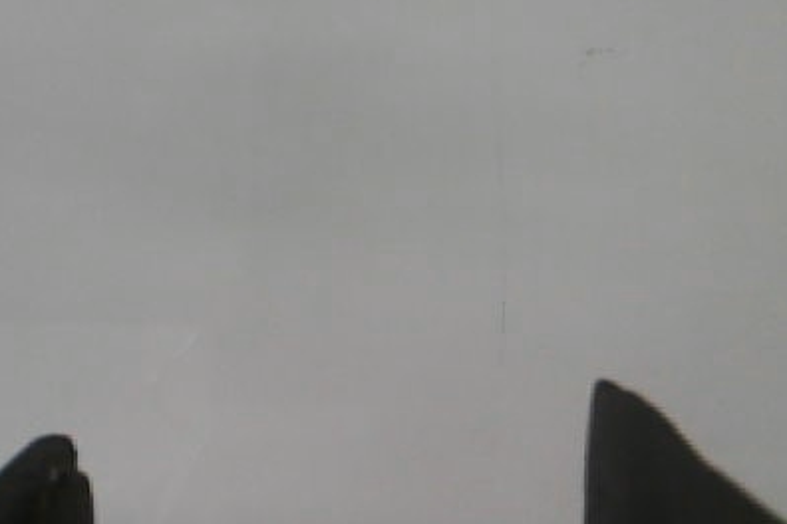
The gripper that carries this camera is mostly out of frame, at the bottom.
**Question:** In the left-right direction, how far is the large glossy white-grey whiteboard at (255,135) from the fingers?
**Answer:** Left by 2.8 cm

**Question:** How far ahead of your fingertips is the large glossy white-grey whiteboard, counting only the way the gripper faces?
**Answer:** Roughly 21.4 cm

